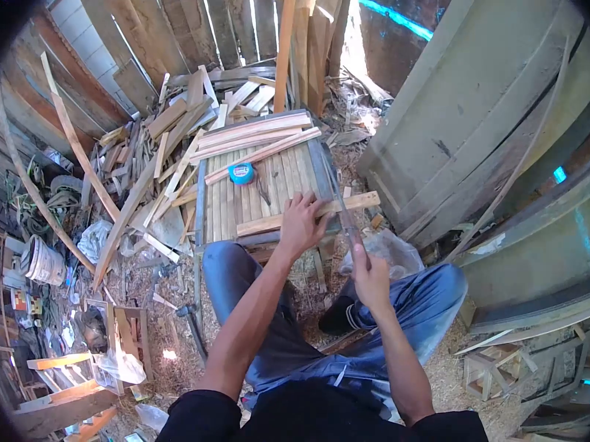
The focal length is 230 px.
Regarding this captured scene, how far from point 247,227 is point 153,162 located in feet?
2.331

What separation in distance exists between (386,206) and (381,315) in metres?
0.556

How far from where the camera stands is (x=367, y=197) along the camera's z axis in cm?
47.9

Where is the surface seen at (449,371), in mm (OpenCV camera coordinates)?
(591, 584, 579)

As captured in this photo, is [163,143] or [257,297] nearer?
[257,297]

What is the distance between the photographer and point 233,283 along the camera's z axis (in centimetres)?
38.8

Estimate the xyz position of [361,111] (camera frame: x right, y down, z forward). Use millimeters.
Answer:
(367, -619, 1127)

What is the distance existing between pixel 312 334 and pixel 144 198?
1010mm

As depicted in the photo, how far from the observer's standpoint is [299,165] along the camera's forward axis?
56.0 cm

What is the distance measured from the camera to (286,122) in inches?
23.55

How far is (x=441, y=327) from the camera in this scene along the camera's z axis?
375 mm

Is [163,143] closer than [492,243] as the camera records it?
No

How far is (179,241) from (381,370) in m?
0.872

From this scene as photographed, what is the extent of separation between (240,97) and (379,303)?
3.188 feet

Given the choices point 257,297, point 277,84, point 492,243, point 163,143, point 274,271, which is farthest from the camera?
point 163,143

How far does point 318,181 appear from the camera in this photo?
1.741 feet

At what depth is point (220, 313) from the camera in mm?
389

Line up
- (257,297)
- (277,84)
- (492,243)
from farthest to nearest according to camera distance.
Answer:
1. (277,84)
2. (492,243)
3. (257,297)

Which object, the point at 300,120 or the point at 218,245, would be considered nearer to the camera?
the point at 218,245

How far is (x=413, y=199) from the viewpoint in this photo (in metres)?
0.683

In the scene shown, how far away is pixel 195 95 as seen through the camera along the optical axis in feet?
2.691

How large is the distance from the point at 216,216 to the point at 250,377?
383 mm

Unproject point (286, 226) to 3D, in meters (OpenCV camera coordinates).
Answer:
(-0.017, 0.012, 0.455)
